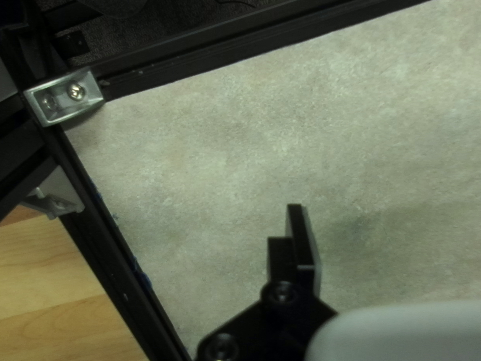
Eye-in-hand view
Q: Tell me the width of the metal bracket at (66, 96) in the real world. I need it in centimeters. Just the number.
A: 2
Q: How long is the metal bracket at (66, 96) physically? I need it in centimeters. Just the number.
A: 3
